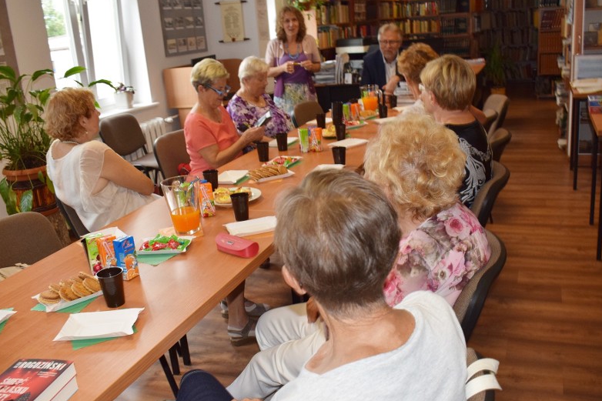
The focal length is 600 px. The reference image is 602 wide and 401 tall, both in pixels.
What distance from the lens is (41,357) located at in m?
1.38

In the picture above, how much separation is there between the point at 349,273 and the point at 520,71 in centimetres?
1156

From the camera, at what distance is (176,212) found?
2.06 m

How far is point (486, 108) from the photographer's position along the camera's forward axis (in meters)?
4.40

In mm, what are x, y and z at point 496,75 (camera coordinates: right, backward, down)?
(3090, -9462, -1975)

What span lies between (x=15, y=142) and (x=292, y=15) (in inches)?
94.7

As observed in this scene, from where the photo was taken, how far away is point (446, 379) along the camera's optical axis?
1061 millimetres

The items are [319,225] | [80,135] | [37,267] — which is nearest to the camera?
[319,225]

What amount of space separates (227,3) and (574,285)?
15.3 feet

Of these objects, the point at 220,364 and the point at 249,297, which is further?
the point at 249,297

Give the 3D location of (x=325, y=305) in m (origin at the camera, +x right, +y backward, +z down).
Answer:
(0.04, -1.08, 0.19)

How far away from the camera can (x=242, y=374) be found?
181cm

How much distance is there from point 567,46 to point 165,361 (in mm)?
5667

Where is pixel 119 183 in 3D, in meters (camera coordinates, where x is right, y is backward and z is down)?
(-0.81, -2.65, -0.08)

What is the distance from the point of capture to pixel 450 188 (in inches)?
66.3

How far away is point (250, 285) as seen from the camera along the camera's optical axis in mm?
3441

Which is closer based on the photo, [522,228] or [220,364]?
[220,364]

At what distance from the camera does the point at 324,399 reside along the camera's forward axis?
0.97m

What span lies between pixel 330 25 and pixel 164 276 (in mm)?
6742

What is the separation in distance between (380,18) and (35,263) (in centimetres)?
859

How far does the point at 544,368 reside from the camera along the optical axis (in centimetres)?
248

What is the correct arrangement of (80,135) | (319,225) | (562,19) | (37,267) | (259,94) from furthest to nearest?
(562,19), (259,94), (80,135), (37,267), (319,225)

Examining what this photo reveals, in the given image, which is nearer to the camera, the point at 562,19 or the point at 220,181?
the point at 220,181
